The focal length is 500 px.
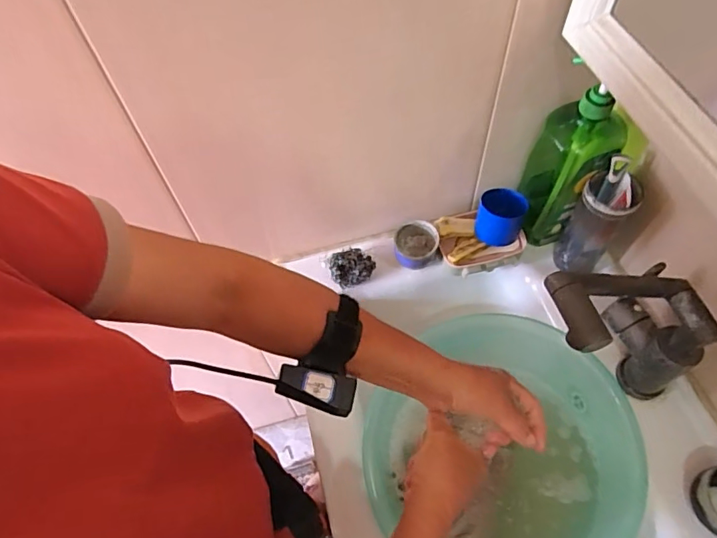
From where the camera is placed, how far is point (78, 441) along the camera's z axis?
0.232 m

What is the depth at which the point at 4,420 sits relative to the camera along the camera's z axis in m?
0.206

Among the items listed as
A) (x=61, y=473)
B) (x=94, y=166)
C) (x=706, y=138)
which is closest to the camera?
(x=61, y=473)

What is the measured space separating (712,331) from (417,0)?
436 millimetres

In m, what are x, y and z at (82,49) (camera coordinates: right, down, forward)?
(-0.234, -0.186, 0.419)

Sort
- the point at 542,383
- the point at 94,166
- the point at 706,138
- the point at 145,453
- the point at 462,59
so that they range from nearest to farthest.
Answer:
the point at 145,453 → the point at 706,138 → the point at 94,166 → the point at 462,59 → the point at 542,383

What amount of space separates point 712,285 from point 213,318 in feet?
1.764

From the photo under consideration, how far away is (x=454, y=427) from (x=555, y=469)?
23.2 centimetres

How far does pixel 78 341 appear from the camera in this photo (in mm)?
250

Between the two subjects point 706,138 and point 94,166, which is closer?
point 706,138

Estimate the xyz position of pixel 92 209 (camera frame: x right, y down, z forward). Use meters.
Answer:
(-0.170, -0.038, 0.315)

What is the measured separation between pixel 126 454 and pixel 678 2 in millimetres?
652

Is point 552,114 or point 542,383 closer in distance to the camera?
point 552,114

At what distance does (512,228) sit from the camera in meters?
0.703

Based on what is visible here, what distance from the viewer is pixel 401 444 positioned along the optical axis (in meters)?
0.654

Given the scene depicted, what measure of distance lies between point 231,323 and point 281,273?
0.061m

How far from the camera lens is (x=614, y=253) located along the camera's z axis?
68.4 cm

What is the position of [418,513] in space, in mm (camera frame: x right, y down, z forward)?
(50, 205, 417)

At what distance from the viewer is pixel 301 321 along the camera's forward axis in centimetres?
43.9

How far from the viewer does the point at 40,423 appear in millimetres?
218

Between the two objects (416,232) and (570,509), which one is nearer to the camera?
(570,509)

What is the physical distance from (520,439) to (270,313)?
273 millimetres

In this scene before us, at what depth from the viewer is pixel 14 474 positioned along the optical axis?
202mm
